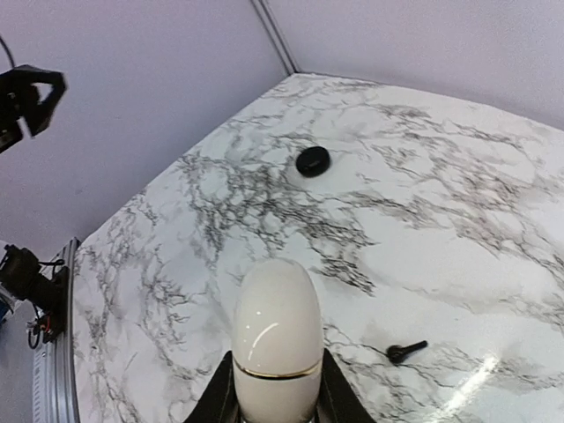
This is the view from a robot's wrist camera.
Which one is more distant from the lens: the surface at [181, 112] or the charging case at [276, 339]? the surface at [181, 112]
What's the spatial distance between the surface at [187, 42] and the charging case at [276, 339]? around 73.1 cm
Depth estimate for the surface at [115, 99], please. around 59.6 cm
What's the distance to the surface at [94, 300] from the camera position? around 44.0 cm
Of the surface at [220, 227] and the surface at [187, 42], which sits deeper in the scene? the surface at [187, 42]
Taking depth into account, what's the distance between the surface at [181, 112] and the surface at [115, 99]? around 16.4 cm
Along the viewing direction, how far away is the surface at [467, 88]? around 37.1 cm
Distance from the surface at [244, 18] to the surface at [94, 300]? around 71.3 cm
